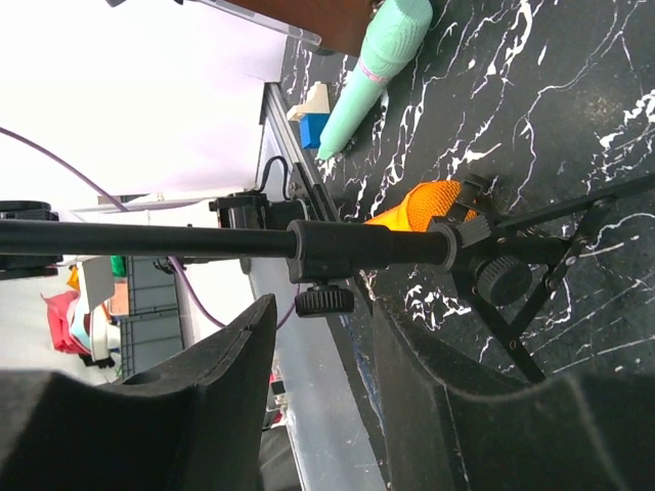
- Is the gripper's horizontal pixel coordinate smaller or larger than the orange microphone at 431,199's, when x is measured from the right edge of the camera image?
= larger
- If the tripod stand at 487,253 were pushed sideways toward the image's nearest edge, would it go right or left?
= right
